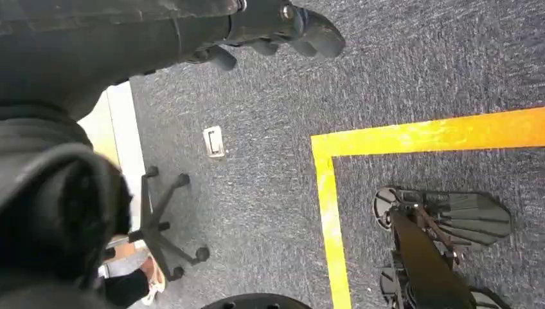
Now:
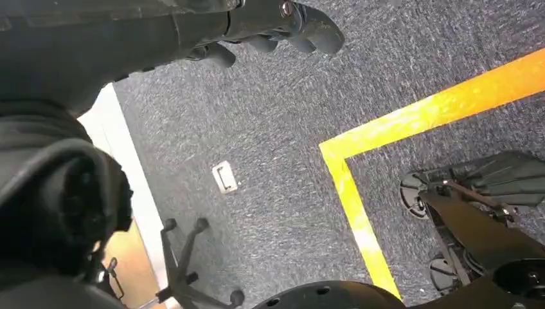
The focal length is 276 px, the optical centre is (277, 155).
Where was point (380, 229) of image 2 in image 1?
[347, 228]
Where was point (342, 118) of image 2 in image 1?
[339, 117]
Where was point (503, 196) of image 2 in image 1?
[462, 230]
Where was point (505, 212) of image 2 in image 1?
[454, 254]
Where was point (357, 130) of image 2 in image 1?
[350, 133]
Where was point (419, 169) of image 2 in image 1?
[397, 186]
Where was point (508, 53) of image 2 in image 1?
[509, 102]
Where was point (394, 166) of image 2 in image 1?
[375, 176]
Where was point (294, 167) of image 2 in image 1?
[282, 150]
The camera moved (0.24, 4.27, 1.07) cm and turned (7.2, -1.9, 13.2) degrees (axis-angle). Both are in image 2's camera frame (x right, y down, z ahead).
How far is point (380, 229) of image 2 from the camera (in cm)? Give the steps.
In image 1: (347, 228)
Lens distortion: small
Without the rotation = (347, 228) rotated by (-7.2, 1.9, -13.2) degrees = (379, 247)
Parallax in y = 247 - 229 = 18 px
Pixels from centre = 247 - 155 = 92 px
Depth = (focal length * move down - pixels from centre * move ahead) / parallax = (276 * 4.27 - 92 * 1.07) / 18 = (1178.52 - 98.44) / 18 = 1080.08 / 18 = 60.0 cm
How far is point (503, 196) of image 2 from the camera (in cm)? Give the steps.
In image 1: (462, 230)
Lens distortion: small
Without the rotation = (462, 230) rotated by (-7.2, 1.9, -13.2) degrees = (499, 222)
Parallax in y = 222 - 196 = 26 px
Pixels from centre = 222 - 155 = 67 px
Depth = (focal length * move down - pixels from centre * move ahead) / parallax = (276 * 4.27 - 67 * 1.07) / 26 = (1178.52 - 71.69) / 26 = 1106.83 / 26 = 42.6 cm
